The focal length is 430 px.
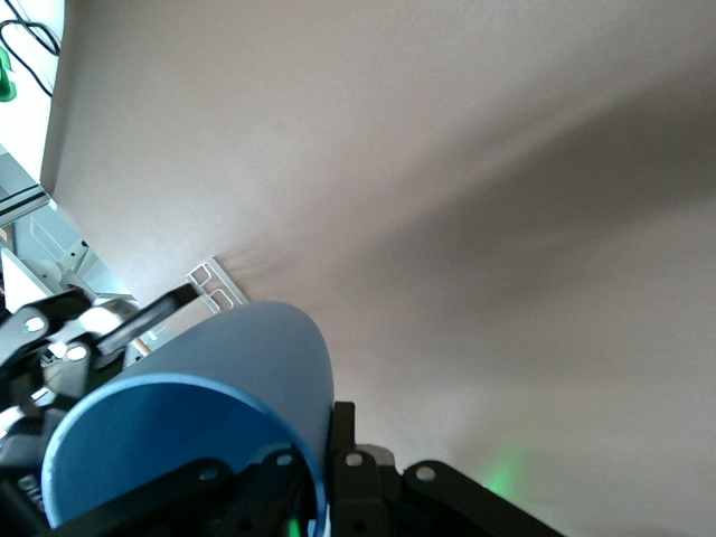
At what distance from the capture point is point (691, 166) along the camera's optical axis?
0.288m

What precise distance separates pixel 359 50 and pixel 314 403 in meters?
0.326

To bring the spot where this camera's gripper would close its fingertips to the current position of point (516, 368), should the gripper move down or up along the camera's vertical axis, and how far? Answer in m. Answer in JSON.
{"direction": "down", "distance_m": 0.054}

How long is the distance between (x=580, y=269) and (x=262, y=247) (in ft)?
1.401

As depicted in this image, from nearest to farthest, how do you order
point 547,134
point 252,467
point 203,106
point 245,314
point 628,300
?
1. point 252,467
2. point 245,314
3. point 547,134
4. point 628,300
5. point 203,106

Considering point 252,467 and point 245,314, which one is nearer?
point 252,467

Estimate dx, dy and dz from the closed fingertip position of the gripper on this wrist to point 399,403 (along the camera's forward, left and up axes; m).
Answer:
(0.519, -0.073, -0.150)

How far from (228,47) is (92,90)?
321mm

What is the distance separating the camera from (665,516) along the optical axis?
1.653 ft

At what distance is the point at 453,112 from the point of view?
35.6cm

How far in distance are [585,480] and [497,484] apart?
16.0cm

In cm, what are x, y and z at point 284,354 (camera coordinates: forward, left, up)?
(14.8, 2.6, -2.9)

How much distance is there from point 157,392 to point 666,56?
1.092ft

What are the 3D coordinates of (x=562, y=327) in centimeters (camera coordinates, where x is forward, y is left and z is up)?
(42.9, -20.1, -5.7)

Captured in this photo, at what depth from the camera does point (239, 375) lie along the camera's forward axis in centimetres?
12.1

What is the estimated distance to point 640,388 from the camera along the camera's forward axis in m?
0.422

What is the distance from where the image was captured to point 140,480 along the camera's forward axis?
152 millimetres

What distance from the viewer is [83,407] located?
0.119 meters

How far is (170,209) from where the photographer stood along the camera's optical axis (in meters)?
0.729

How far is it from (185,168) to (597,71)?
21.09 inches

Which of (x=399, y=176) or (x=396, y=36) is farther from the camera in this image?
(x=399, y=176)

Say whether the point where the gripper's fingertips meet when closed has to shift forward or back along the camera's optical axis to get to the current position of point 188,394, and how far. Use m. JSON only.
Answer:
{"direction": "forward", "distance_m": 0.019}

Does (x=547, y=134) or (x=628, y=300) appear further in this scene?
(x=628, y=300)

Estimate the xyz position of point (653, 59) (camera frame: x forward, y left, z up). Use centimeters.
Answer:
(26.6, -18.1, 13.0)

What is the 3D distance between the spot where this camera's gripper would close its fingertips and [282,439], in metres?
0.048

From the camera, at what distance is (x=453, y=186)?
0.399 metres

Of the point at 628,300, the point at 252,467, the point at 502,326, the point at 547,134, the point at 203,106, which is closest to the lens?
the point at 252,467
